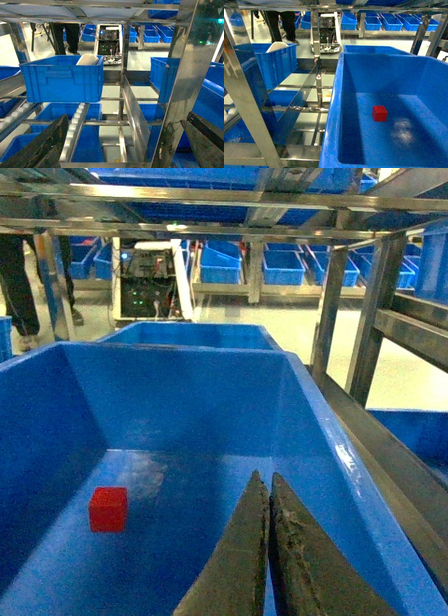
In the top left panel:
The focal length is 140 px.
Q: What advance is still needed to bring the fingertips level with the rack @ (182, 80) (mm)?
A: I'd say 81 millimetres.
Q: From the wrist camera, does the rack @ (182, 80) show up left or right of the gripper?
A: For the rack @ (182, 80), it's right.
